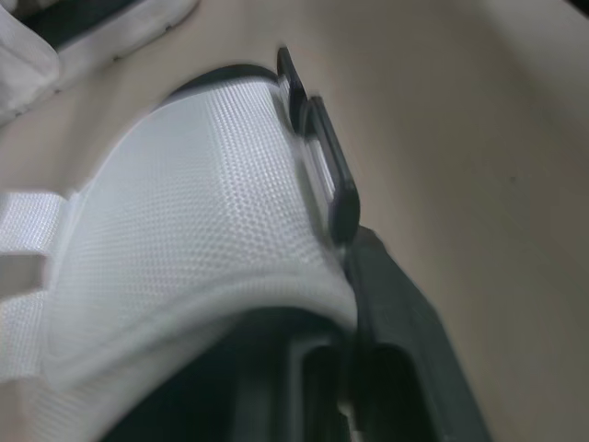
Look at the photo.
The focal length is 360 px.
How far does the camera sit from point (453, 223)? Approximately 125mm.
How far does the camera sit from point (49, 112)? Approximately 265mm.
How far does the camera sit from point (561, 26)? Approximately 159mm.
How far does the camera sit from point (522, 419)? Approximately 91mm.
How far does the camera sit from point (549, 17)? Approximately 164mm.
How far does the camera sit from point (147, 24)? Approximately 266mm.
